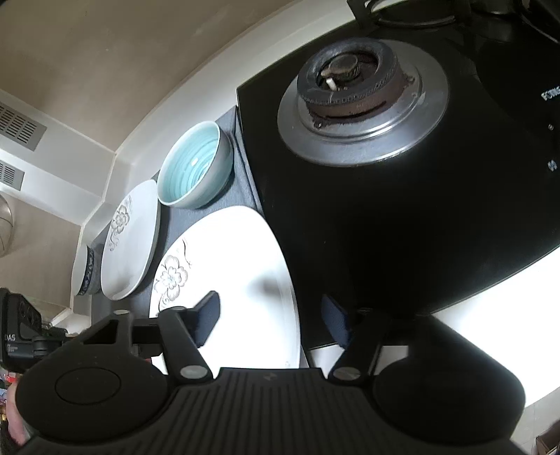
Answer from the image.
the depth at the spot at (455, 317)? A rough figure will do. Reply in plain English. Answer: The z-distance from the camera to the spot at (455, 317) is 143 mm.
Does the black gas stove @ (385, 209) lie beyond 320 mm of the camera? Answer: no
Depth reading at the spot at (244, 138)? A rough figure will do. Reply in plain English. Answer: The depth of the spot at (244, 138) is 331 mm.
